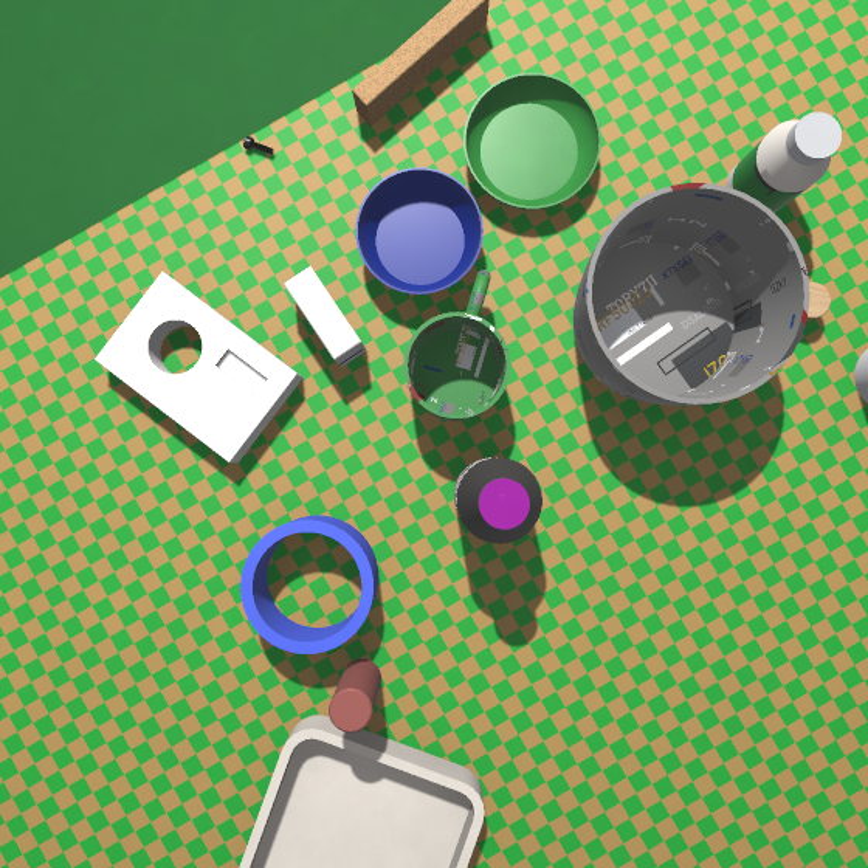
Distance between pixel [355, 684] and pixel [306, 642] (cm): 4.9
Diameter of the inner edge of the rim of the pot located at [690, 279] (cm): 13.4
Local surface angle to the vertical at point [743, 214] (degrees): 3
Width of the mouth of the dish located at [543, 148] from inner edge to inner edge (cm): 9.8
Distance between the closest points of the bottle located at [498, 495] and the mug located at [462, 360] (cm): 3.0
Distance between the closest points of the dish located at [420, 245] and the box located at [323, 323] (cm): 3.3
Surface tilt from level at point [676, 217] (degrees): 85
